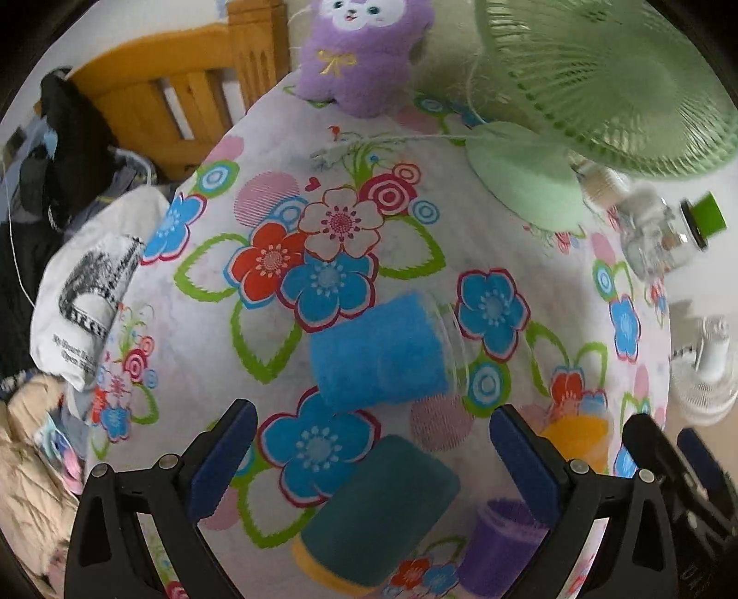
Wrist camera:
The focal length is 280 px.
<question>the blue cup seen at column 401, row 352, width
Roughly is fine.</question>
<answer>6 centimetres, roughly.</answer>
